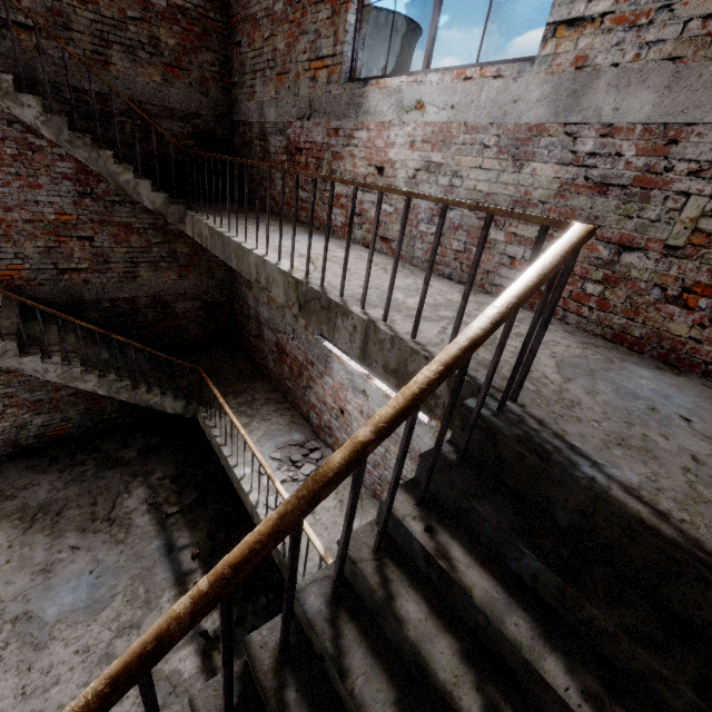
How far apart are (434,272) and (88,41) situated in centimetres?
658

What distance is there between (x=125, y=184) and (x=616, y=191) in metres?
5.40

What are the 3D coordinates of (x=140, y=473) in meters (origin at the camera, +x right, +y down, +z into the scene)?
(-4.47, 2.44, 7.40)

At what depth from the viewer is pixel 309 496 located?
966 mm

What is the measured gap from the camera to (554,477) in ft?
4.36

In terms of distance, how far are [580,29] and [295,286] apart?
2.73 m

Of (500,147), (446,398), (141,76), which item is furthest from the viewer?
(141,76)

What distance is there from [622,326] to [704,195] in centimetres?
89

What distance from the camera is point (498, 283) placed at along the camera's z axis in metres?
3.27

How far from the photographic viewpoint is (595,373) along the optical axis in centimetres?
212

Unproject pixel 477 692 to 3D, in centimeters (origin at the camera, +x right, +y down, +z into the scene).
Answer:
(37, 103, 109)

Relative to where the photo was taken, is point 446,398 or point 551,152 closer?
point 446,398

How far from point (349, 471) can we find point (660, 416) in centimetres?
170

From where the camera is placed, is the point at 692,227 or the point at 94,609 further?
the point at 94,609

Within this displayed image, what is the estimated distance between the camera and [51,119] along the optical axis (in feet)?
13.1

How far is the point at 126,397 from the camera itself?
5.88 meters

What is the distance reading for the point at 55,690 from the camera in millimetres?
4383

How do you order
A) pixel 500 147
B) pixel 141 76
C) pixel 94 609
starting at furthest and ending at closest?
pixel 141 76
pixel 94 609
pixel 500 147

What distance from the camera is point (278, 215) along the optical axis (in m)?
6.20

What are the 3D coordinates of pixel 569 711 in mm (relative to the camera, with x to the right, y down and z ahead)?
(600, 1001, 1003)

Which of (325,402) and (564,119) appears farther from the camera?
(325,402)

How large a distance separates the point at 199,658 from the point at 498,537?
5610mm

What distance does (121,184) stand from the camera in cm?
462
